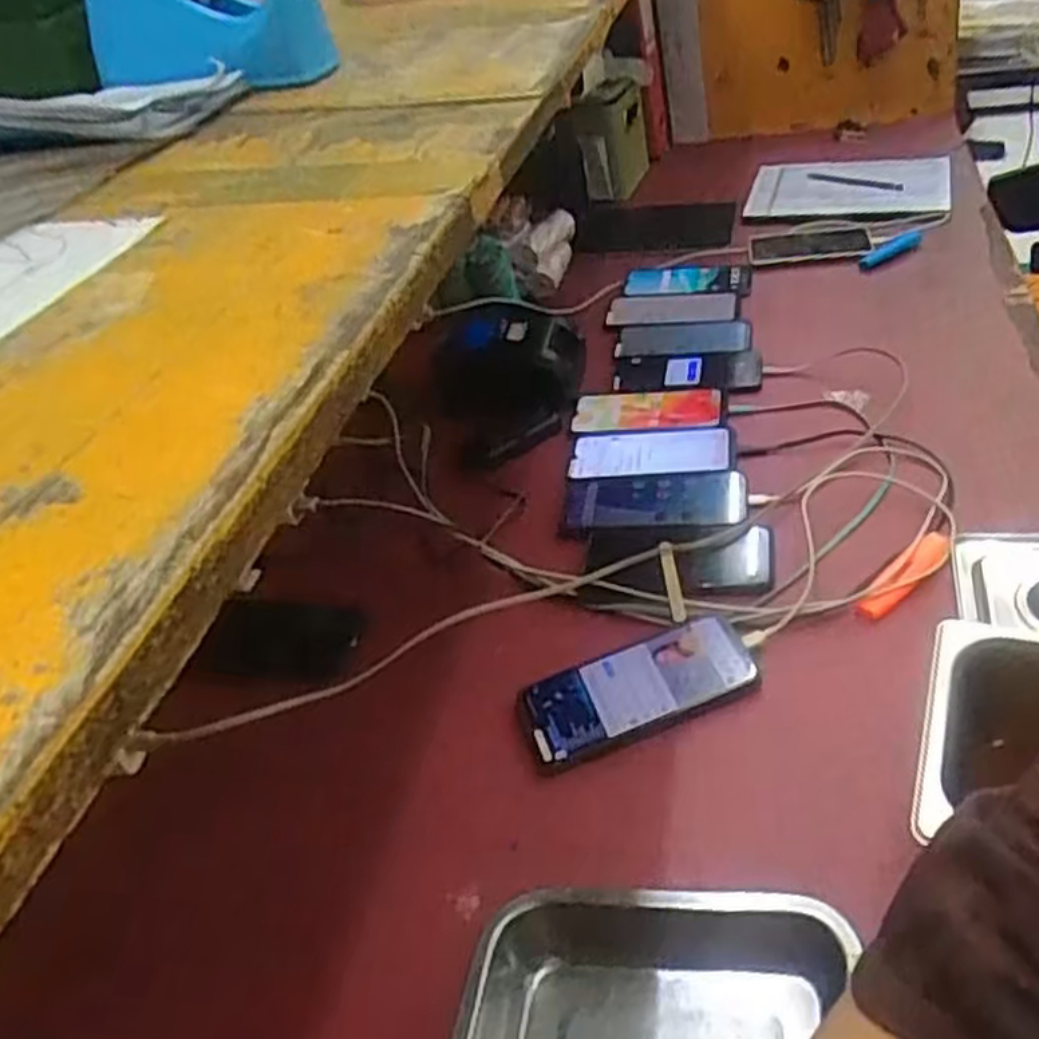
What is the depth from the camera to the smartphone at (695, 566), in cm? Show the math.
Opposite edges: (585, 567), (775, 558)
Real size across the line of sight ≈ 16.3 cm
Size in the image = √((775 - 585)² + (567 - 558)²) = 190 px
Focal length ≈ 950 px
Distance = focal length × real size / size in the image = 950 × 16.3 / 190 = 81.5 cm
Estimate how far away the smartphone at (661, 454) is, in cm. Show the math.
Opposite edges: (569, 459), (734, 447)
Real size across the line of sight ≈ 16.6 cm
Size in the image = √((734 - 569)² + (459 - 447)²) = 165 px
Distance = focal length × real size / size in the image = 950 × 16.6 / 165 = 95.6 cm
